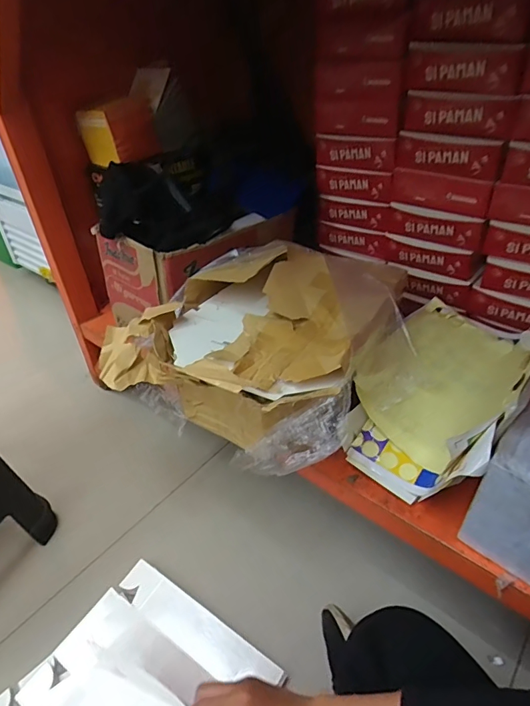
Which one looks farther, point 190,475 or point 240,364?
point 190,475

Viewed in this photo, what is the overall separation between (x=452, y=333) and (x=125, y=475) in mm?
675

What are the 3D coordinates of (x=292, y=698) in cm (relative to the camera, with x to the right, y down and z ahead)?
(2.6, 33.8, 42.7)

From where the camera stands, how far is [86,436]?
947 millimetres

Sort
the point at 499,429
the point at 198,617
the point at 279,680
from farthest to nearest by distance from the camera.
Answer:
the point at 198,617, the point at 279,680, the point at 499,429

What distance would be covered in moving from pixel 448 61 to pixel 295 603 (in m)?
0.858

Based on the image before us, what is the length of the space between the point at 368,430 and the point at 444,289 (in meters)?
0.378

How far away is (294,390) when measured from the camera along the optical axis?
57.0 cm

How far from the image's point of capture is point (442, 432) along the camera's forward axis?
64.7cm

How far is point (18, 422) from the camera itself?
1.032m

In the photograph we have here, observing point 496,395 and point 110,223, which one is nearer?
point 496,395

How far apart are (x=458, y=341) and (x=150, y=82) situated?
798 mm

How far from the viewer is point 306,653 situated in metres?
0.616

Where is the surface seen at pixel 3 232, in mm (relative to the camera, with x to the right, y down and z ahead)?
(-905, -417, 1512)

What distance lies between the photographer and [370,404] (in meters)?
0.642

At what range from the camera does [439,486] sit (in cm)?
53.6

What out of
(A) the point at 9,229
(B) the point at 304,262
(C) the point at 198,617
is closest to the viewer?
(C) the point at 198,617

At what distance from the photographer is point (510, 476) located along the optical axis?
45.3 cm

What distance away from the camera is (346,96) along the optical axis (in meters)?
0.783

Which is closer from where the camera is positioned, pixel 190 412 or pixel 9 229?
pixel 190 412

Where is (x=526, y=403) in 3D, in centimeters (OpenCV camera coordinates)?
(30.0, 5.8, 50.0)

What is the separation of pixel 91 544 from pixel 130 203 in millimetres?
623

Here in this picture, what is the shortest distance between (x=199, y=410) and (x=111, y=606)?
32.9 centimetres
